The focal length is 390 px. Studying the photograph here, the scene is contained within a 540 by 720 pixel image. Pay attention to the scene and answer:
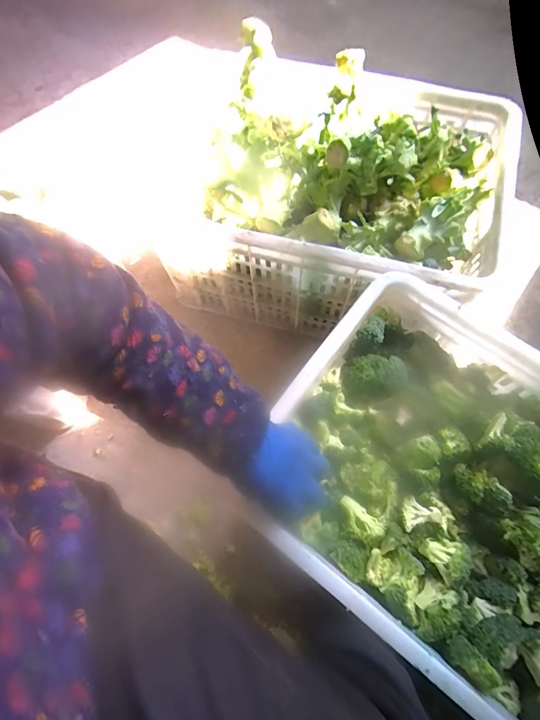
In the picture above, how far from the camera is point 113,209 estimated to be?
1484mm

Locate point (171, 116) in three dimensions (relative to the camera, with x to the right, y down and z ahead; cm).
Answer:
(-30.6, -75.5, 121.4)

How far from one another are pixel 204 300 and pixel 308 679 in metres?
0.639

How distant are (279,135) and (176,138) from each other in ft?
2.888

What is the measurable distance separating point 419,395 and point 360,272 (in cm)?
18.9

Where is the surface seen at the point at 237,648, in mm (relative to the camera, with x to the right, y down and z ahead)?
(-23, 201, 272)

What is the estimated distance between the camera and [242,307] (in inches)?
30.24

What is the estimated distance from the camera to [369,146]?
1.872 ft

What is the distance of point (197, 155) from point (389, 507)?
1325 millimetres

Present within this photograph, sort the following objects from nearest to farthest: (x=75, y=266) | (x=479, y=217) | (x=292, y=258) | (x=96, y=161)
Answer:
(x=75, y=266) → (x=292, y=258) → (x=479, y=217) → (x=96, y=161)

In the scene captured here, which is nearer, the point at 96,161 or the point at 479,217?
the point at 479,217

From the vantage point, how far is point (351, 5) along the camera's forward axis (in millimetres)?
1069

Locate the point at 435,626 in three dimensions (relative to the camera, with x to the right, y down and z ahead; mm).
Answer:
(170, 273, 400)

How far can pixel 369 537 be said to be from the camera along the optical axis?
0.428m

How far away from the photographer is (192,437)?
1.006 feet

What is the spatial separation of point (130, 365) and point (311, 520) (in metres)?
0.288

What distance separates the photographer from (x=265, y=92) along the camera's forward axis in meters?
0.653

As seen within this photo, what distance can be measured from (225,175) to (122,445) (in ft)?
1.659

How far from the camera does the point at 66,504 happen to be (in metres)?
0.273

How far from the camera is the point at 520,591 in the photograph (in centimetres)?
43.4

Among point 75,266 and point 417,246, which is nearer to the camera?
point 75,266

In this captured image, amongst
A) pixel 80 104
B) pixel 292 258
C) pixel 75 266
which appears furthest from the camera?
pixel 80 104

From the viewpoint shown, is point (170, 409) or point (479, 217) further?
point (479, 217)
